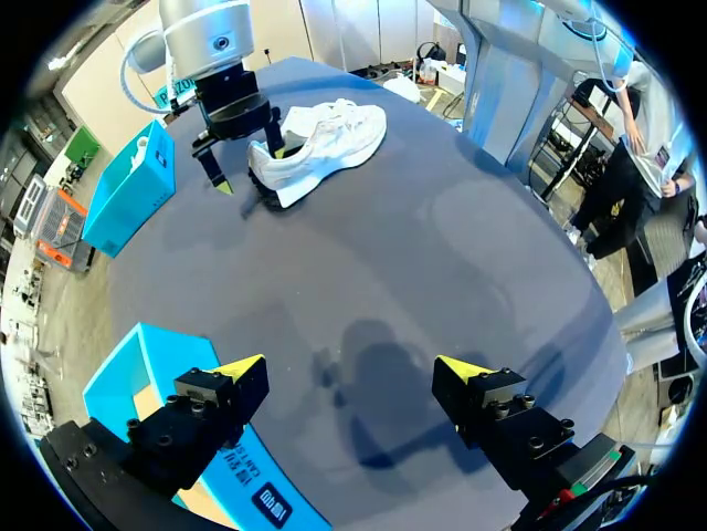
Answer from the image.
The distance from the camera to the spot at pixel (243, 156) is 45.7 cm.
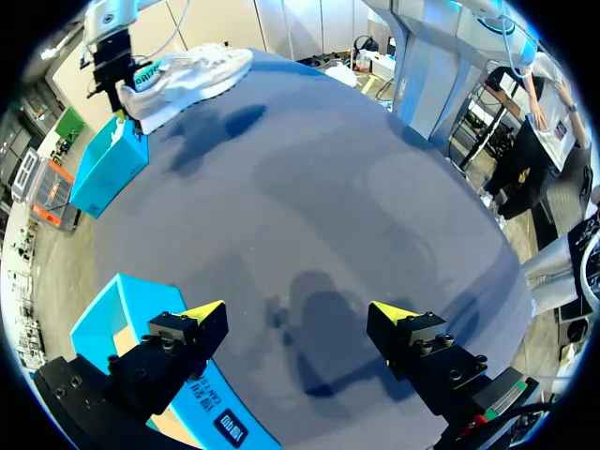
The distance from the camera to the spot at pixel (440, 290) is 26.5 cm.
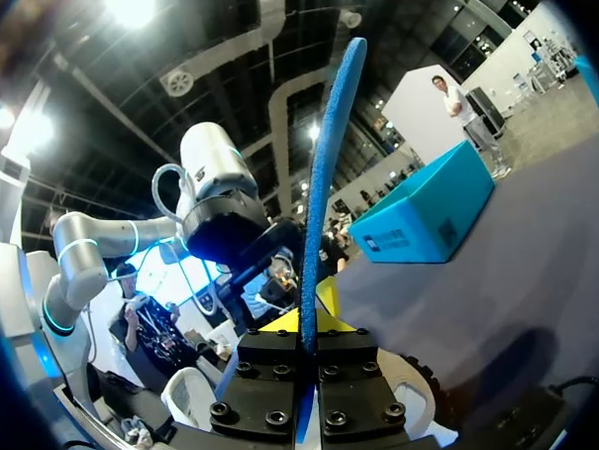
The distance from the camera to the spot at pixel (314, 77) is 547.0 cm.
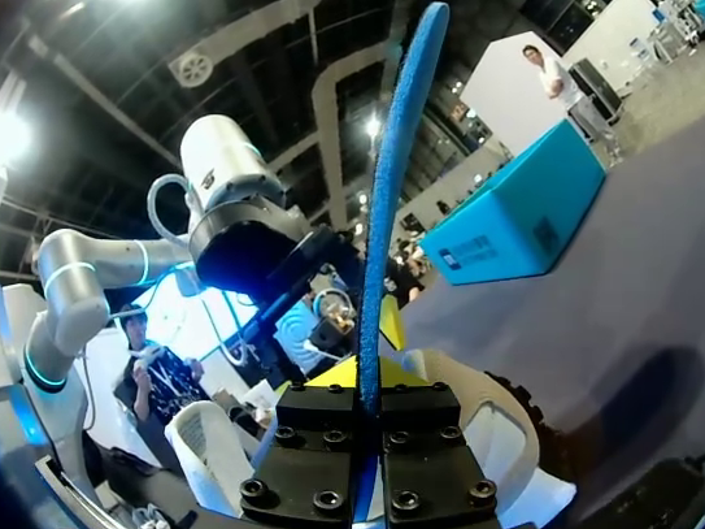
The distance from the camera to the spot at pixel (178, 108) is 419.8 cm.
